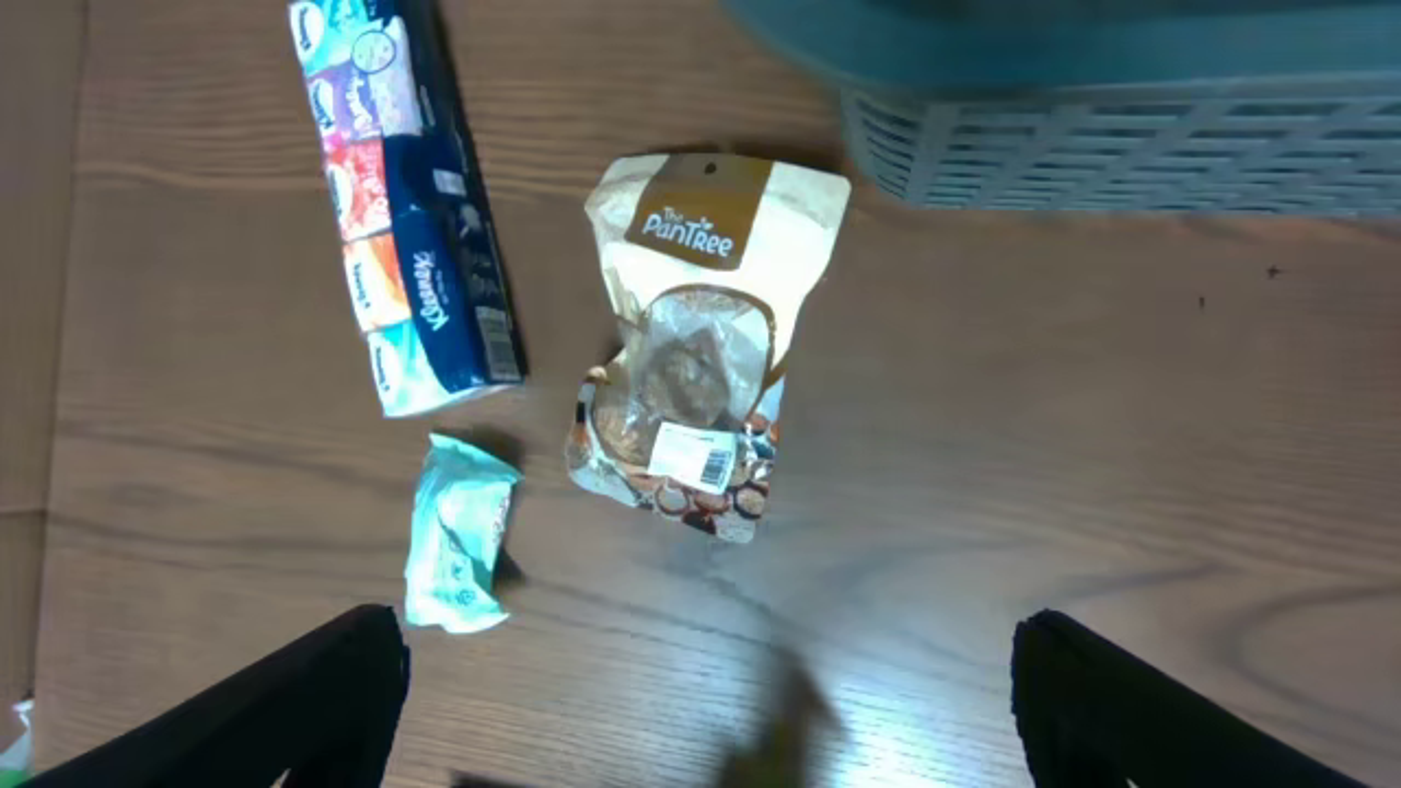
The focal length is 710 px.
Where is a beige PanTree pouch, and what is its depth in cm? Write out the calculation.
Position in the image: (716, 222)
Endpoints: (636, 506), (729, 155)
Span in the image = sqrt((729 - 636)^2 + (506 - 155)^2) = 363 px
True span ≈ 21.0 cm
Distance = focal length * true span / span in the image = 710 * 21.0 / 363 = 41.1 cm
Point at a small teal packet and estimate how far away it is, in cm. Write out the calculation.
Position in the image: (469, 480)
Endpoints: (452, 631), (470, 444)
Span in the image = sqrt((470 - 452)^2 + (631 - 444)^2) = 188 px
True span ≈ 11.6 cm
Distance = focal length * true span / span in the image = 710 * 11.6 / 188 = 43.8 cm
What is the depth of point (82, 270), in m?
0.527
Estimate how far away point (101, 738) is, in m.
0.528
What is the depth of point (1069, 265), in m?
0.403
